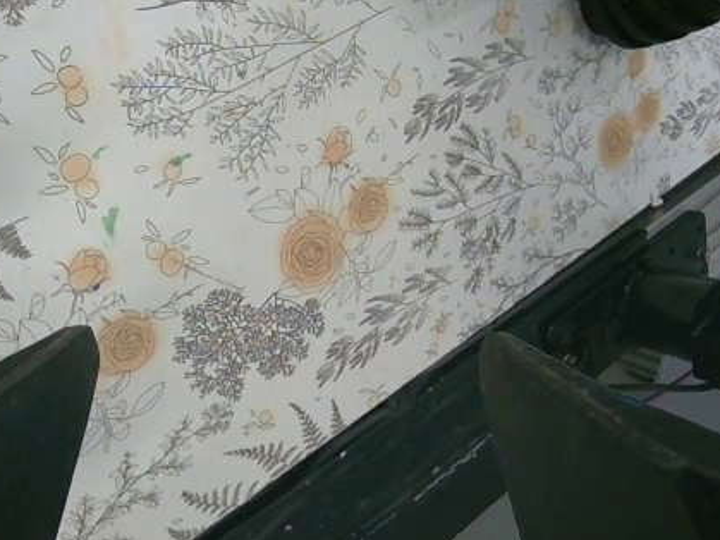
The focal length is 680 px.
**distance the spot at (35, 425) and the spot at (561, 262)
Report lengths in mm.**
The vector from the spot at (35, 425) to the spot at (561, 262) has a length of 422 mm.

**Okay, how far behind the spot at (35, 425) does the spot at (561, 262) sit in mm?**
The difference in camera distance, the spot at (561, 262) minus the spot at (35, 425), is 373 mm.

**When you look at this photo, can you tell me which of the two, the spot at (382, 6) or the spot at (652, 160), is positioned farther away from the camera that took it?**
Of the two, the spot at (382, 6) and the spot at (652, 160), the farther is the spot at (652, 160).

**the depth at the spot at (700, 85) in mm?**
The camera sees the spot at (700, 85) at a depth of 545 mm.

